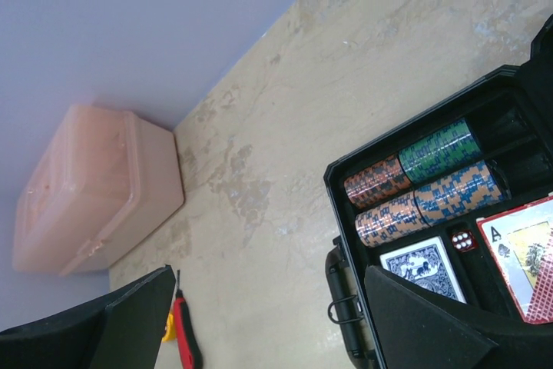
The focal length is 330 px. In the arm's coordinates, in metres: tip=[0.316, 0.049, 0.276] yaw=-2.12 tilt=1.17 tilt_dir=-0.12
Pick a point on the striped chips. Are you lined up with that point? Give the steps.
Striped chips: pixel (441, 197)
Spot straight below the gripper: (448, 271)
Gap right in the picture ≈ 0.010 m, ignoring height (the point only appears left of the landing spot because of the viewpoint)
Gap up in the picture ≈ 0.067 m
Picture right, in the arm's axes = (cos(yaw), sin(yaw)) = (cos(-2.12), sin(-2.12)) = (-0.522, -0.853)
Picture up, in the arm's axes = (-sin(yaw), cos(yaw)) = (0.853, -0.522)
Move = gap right * picture right + gap up * picture up = 0.010 * (-0.522, -0.853) + 0.067 * (0.853, -0.522) = (0.052, -0.044) m
New position = tip + move = (0.316, 0.049) + (0.052, -0.044) = (0.368, 0.005) m
Length of the move = sqrt(0.052^2 + (-0.044)^2) = 0.068 m
Lined up (within 0.02 m)? 0.068 >= 0.02, so no
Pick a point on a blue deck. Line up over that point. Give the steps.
Blue deck: pixel (425, 265)
Spot straight below the gripper: (448, 271)
Gap right in the picture ≈ -0.020 m
Gap up in the picture ≈ 0.005 m
Picture right, in the arm's axes = (cos(yaw), sin(yaw)) = (cos(-2.12), sin(-2.12)) = (-0.522, -0.853)
Picture up, in the arm's axes = (-sin(yaw), cos(yaw)) = (0.853, -0.522)
Move = gap right * picture right + gap up * picture up = -0.020 * (-0.522, -0.853) + 0.005 * (0.853, -0.522) = (0.015, 0.014) m
New position = tip + move = (0.316, 0.049) + (0.015, 0.014) = (0.331, 0.063) m
Length of the move = sqrt(0.015^2 + 0.014^2) = 0.021 m
Already lined up (within 0.02 m)? 0.021 >= 0.02, so no
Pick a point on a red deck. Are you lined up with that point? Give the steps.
Red deck: pixel (550, 254)
Spot straight below the gripper: (448, 271)
Gap right in the picture ≈ 0.079 m
Gap up in the picture ≈ 0.012 m
Picture right, in the arm's axes = (cos(yaw), sin(yaw)) = (cos(-2.12), sin(-2.12)) = (-0.522, -0.853)
Picture up, in the arm's axes = (-sin(yaw), cos(yaw)) = (0.853, -0.522)
Move = gap right * picture right + gap up * picture up = 0.079 * (-0.522, -0.853) + 0.012 * (0.853, -0.522) = (-0.031, -0.074) m
New position = tip + move = (0.316, 0.049) + (-0.031, -0.074) = (0.285, -0.025) m
Length of the move = sqrt((-0.031)^2 + (-0.074)^2) = 0.080 m
Lined up (within 0.02 m)? 0.080 >= 0.02, so no
